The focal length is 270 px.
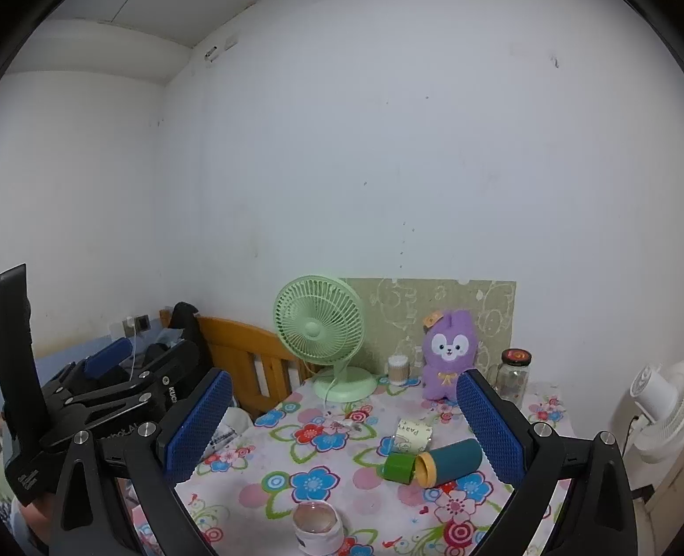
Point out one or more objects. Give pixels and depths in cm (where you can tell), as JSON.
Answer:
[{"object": "purple plush bunny", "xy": [449, 355], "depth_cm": 57.7}, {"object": "green cylinder", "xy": [399, 467], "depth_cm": 34.7}, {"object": "green desk fan", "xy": [321, 332], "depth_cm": 56.8}, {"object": "counter", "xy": [266, 485], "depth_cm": 35.6}, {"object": "white band", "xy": [317, 532]}]

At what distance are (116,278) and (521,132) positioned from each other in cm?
172.0

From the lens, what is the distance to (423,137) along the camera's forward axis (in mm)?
611

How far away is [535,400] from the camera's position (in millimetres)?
492

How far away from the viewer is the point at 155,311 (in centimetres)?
123.1

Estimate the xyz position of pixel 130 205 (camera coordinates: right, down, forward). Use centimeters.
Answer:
(-112.4, -40.5, 108.3)

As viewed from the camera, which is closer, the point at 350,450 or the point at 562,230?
the point at 350,450

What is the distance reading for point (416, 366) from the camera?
708mm

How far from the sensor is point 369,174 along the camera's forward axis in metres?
0.689

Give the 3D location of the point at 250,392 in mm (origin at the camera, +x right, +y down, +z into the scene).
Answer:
(-374, 459, 983)

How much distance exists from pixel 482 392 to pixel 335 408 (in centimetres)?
59.0

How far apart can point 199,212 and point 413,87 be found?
92.1cm

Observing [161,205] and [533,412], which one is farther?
[161,205]

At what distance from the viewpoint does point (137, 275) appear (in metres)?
1.142

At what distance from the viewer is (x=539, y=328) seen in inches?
21.57

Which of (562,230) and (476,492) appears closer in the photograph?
(476,492)

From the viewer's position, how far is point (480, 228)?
59.0 cm

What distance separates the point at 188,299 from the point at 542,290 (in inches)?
52.86
